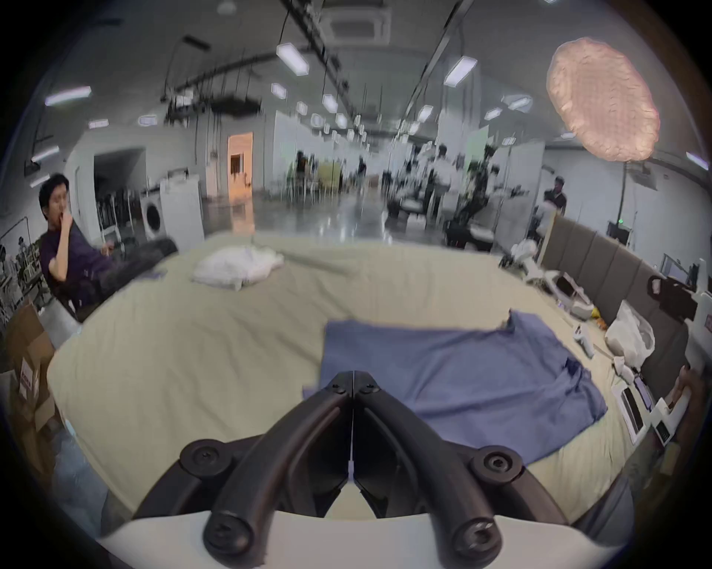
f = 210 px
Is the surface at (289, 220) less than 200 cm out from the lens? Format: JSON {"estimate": false}
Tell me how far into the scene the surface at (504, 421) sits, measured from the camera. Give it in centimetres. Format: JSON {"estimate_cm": 24.0}
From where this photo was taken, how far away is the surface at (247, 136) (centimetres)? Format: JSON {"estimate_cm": 494.2}
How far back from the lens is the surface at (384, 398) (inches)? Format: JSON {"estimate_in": 3.2}
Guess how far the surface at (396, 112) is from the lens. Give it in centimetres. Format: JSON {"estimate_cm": 524.1}
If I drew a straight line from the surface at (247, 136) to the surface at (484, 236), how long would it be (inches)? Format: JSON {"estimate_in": 276.4}
